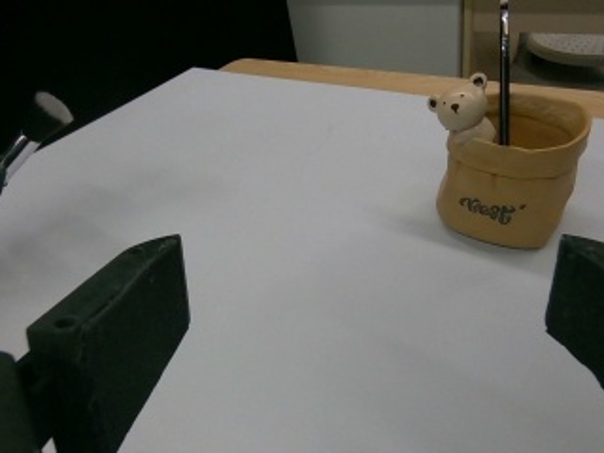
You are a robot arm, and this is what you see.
**Along the viewing direction, how far away is pixel column 555, row 127?**
24.5 cm.

**From where this photo was taken, how far away is pixel column 297, row 295?**
27.1 cm.

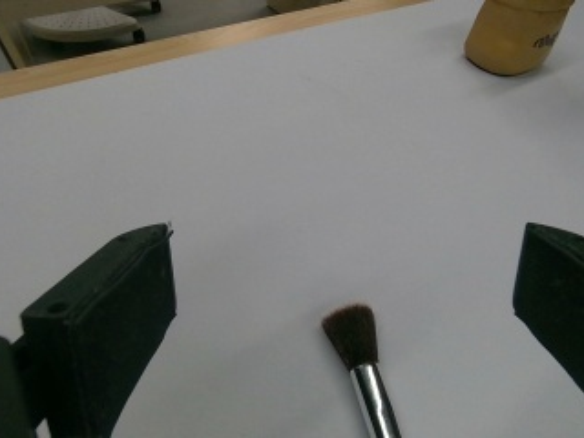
**Along the viewing direction, how far away is pixel column 455, row 156?**
29.5 cm.

**From where this photo was taken, how far away is pixel column 375, row 44?**
42.1 cm.

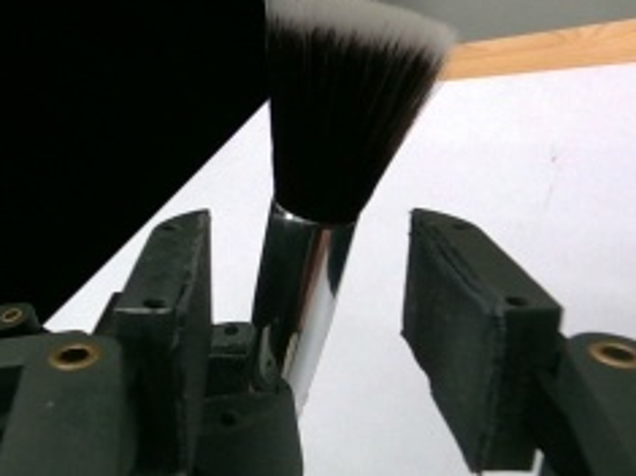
**Along the viewing direction, how far away is pixel column 526, row 12?**
154.3 cm.

**From where this photo was taken, how far away is pixel column 353, row 293?**
36.0 cm.

